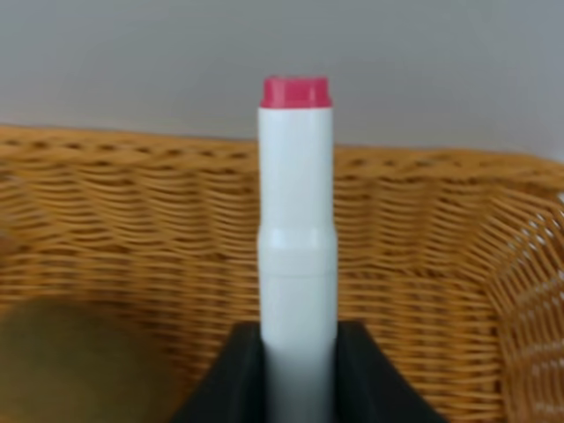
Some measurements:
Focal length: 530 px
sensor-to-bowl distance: Not in the image
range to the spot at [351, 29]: 17.8 centimetres
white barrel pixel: [297, 229]
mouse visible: No
